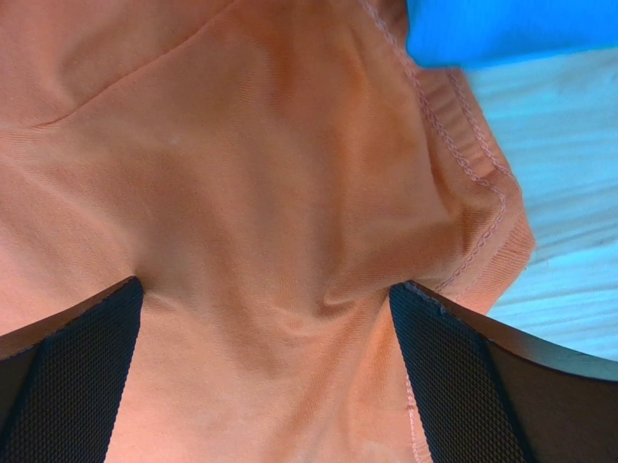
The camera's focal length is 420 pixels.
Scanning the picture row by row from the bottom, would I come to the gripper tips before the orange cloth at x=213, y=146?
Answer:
Yes.
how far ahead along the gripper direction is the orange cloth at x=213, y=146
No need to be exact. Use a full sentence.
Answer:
The remaining forward travel before the fingers are even with the orange cloth is 16 mm.
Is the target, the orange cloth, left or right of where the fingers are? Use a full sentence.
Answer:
Measured against the claw, the orange cloth lies left.
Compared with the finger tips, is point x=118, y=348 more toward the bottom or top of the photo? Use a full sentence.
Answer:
Point x=118, y=348 is closer to the bottom edge than the finger tips.
